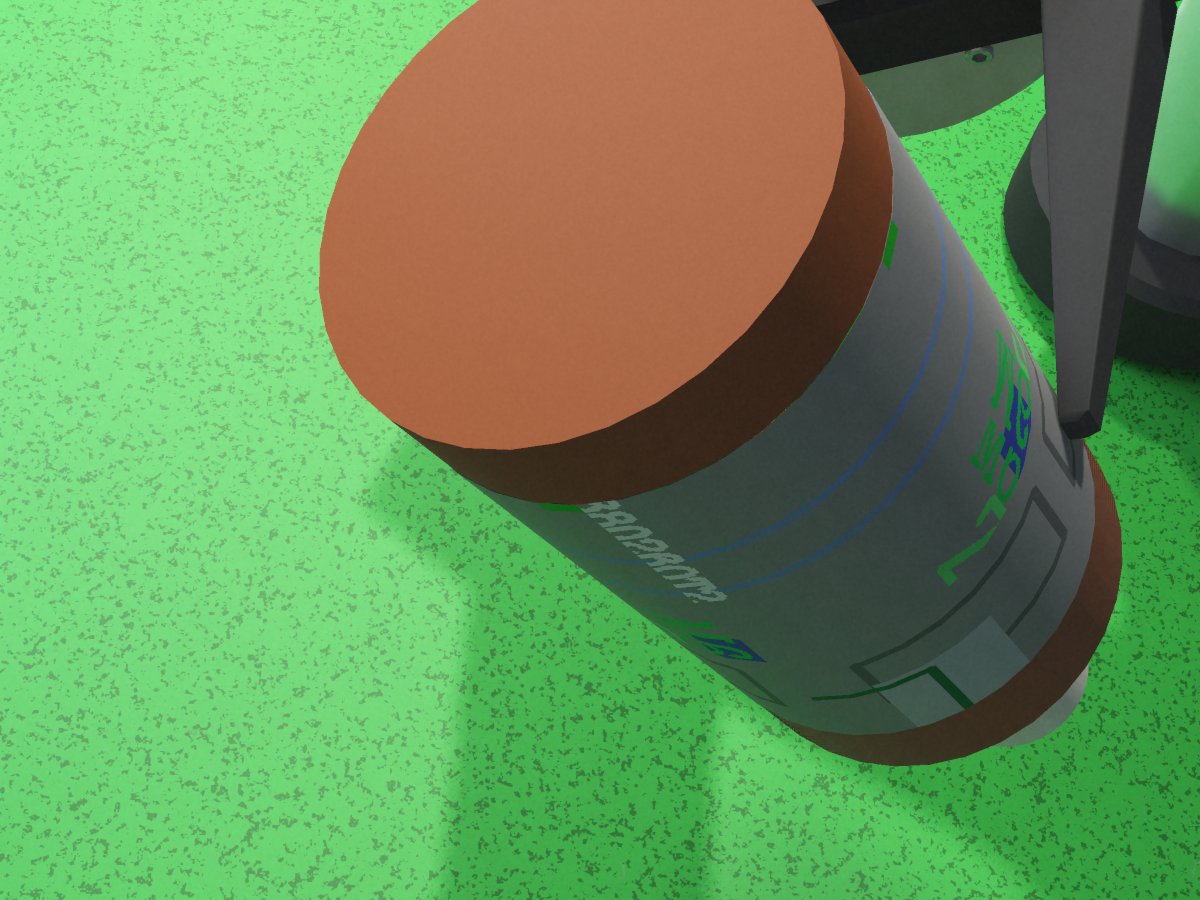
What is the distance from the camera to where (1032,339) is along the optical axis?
0.601 metres

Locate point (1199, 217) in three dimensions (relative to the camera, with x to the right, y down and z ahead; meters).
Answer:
(0.185, -0.072, 0.570)

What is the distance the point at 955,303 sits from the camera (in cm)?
22.4

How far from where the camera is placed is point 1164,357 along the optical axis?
1.945 feet

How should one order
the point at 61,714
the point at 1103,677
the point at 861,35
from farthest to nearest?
the point at 1103,677, the point at 61,714, the point at 861,35

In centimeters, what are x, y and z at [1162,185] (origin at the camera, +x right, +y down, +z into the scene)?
(17.3, -8.1, 56.9)

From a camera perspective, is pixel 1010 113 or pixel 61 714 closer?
pixel 61 714

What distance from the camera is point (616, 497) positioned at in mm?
207

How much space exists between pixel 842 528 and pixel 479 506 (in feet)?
1.055

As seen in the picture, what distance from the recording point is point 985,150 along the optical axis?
64.3 cm

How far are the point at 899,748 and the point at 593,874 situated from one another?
0.706 feet

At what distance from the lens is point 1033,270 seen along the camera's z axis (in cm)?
60.3

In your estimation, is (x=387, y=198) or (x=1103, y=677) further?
(x=1103, y=677)

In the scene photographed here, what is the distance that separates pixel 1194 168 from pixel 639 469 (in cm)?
40.5

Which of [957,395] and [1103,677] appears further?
[1103,677]

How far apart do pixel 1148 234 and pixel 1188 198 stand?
0.021m

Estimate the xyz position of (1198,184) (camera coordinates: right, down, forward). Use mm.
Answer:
(181, -80, 560)

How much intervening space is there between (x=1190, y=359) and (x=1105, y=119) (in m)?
0.337

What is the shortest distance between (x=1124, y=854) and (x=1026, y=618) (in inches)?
10.76

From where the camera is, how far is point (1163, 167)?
1.853 ft

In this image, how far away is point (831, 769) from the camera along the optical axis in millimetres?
510

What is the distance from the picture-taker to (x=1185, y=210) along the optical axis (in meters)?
0.570

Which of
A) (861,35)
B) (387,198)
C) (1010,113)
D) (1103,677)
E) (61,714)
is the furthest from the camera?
(1010,113)
